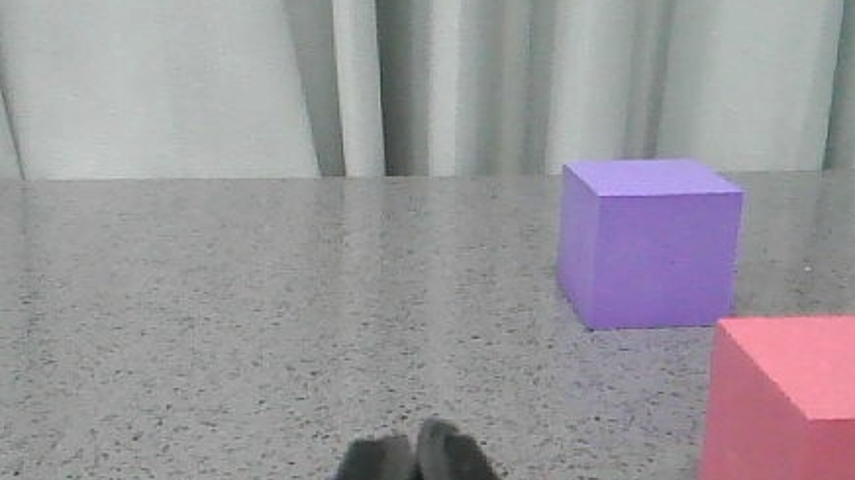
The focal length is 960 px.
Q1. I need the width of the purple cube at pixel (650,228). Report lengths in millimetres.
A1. 79 millimeters

